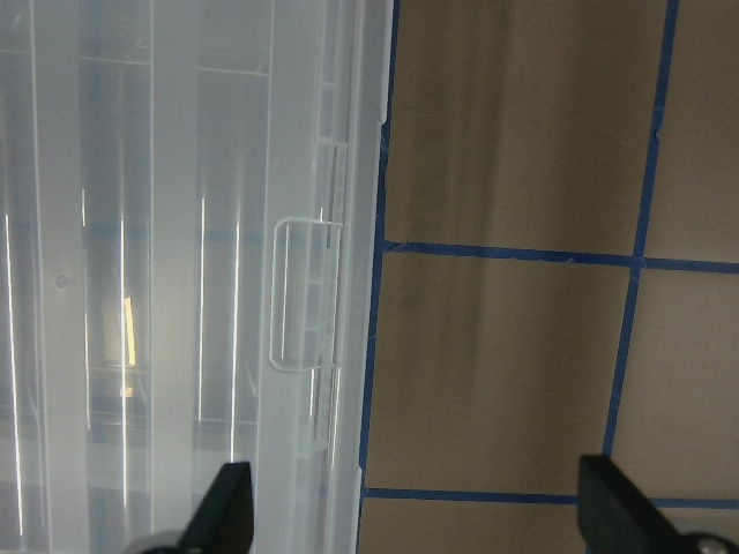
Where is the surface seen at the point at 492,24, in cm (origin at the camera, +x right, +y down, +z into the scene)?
(10.1, -21.1, 44.8)

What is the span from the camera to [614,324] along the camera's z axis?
0.50 meters

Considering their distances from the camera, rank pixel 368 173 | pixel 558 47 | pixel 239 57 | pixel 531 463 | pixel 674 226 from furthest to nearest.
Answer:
pixel 531 463 > pixel 674 226 > pixel 558 47 > pixel 239 57 > pixel 368 173

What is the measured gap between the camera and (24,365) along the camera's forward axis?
416 mm

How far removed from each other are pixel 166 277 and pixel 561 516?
0.43 metres

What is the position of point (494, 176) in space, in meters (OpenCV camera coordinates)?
(0.107, -0.088, 0.469)

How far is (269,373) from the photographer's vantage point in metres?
0.41

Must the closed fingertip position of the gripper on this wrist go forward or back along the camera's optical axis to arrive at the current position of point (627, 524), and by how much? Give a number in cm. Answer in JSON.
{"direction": "back", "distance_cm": 4.4}

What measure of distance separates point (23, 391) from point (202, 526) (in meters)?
0.39

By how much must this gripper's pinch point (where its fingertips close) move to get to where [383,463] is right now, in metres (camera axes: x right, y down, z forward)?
(0.000, 0.119, 0.349)

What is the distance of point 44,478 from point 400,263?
339 mm

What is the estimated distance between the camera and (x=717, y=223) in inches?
19.09

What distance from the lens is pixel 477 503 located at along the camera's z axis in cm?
52.1

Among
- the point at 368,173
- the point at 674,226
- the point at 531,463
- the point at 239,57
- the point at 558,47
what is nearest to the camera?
the point at 368,173

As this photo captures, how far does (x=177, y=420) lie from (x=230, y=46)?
0.955 feet

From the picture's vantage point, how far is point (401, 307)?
1.591 ft

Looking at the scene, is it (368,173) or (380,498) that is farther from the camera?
(380,498)

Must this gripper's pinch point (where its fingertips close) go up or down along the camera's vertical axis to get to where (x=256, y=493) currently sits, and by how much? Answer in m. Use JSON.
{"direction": "down", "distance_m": 0.109}

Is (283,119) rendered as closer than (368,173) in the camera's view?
No

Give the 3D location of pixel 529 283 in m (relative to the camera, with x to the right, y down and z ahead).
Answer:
(0.143, 0.006, 0.487)

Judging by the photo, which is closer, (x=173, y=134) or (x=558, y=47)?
(x=173, y=134)

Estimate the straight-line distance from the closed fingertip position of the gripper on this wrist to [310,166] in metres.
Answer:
0.28

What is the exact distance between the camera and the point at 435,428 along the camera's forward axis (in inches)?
19.93

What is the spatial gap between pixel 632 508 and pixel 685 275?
1.456ft

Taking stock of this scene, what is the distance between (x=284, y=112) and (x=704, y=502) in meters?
0.55

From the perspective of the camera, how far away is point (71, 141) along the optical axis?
39.5 centimetres

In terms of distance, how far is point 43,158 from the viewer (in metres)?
0.40
